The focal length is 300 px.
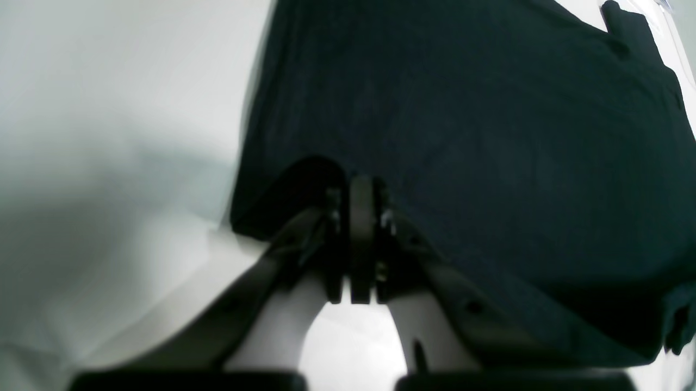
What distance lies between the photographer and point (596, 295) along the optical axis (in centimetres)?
25.5

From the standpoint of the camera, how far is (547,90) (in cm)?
30.2

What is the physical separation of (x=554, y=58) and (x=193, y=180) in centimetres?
37.6

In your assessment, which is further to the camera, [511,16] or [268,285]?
[511,16]

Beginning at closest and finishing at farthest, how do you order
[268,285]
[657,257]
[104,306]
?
[268,285] → [104,306] → [657,257]

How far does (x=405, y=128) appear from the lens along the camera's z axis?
22.4cm

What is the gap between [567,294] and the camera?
0.802ft

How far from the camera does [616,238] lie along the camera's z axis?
0.927 ft

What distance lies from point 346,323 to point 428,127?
0.511 feet

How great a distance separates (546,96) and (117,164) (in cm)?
36.1

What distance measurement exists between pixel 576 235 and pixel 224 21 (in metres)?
0.33

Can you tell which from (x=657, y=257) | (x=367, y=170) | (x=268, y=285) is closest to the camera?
(x=268, y=285)

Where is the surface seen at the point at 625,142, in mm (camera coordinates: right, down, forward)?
(307, -64, 330)

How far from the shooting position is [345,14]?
0.23 metres

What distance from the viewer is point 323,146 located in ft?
0.65

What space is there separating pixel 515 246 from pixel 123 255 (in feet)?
0.85

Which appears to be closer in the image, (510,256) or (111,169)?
(111,169)

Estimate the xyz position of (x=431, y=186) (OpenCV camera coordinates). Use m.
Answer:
(0.058, -0.009, 0.220)

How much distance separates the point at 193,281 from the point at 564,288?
27.6cm

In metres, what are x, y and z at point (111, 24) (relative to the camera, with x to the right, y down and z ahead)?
(-0.139, -0.100, 0.167)

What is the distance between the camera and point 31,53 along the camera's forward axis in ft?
0.49

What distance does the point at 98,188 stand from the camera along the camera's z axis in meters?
0.15
